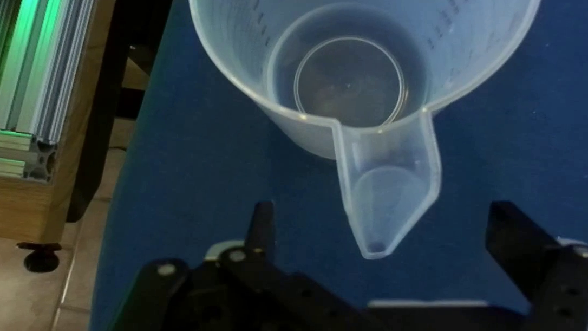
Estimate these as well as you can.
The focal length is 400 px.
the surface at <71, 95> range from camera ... 36 cm.
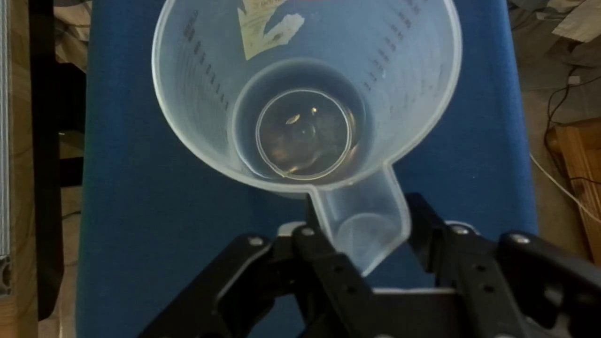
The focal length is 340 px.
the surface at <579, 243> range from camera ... 128 cm.
